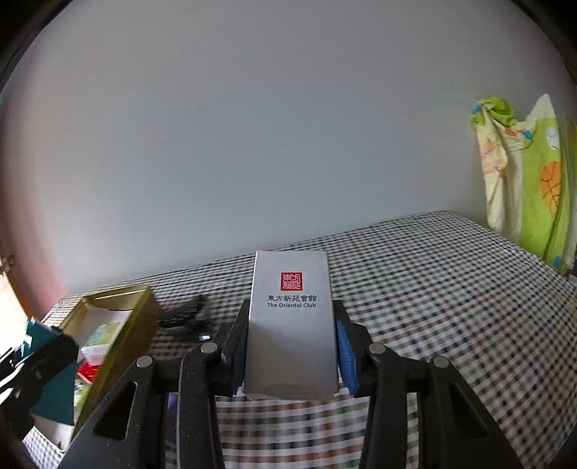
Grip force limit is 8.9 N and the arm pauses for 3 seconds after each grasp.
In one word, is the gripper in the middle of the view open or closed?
Closed
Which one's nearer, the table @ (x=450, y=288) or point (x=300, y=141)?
It's the table @ (x=450, y=288).
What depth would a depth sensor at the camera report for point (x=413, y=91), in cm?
I'd say 33.1 centimetres.
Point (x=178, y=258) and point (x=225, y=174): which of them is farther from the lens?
Point (x=178, y=258) is further away.
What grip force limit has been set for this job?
8.9 N
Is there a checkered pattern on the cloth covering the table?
Yes, the tablecloth has a dark and white checkered pattern.
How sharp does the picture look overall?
The picture looks mostly clear and in focus.
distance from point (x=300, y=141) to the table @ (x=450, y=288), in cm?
33.8 centimetres
